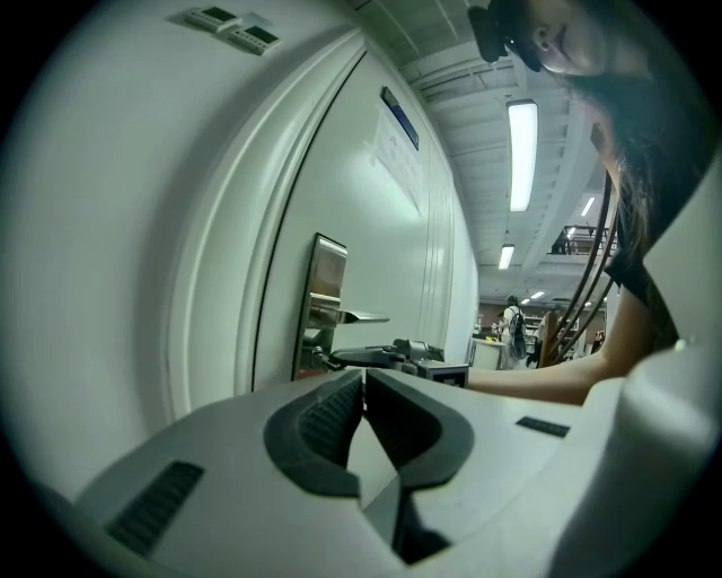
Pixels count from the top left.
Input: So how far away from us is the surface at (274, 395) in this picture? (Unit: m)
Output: 0.069 meters
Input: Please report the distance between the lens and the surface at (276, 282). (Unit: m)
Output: 0.232 meters
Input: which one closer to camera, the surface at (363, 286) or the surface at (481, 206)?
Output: the surface at (363, 286)
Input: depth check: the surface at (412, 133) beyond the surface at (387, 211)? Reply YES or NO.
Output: YES
